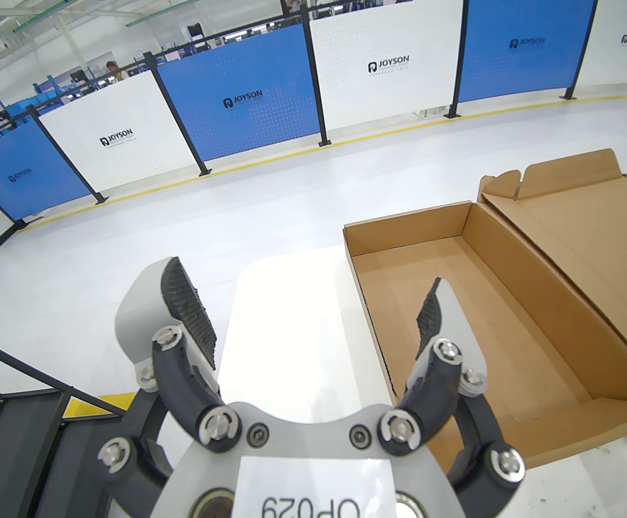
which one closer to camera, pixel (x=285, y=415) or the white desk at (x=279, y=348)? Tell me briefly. Going with pixel (x=285, y=415).
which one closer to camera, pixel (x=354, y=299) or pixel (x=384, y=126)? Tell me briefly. Going with pixel (x=354, y=299).
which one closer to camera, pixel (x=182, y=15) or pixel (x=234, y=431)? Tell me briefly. Going with pixel (x=234, y=431).
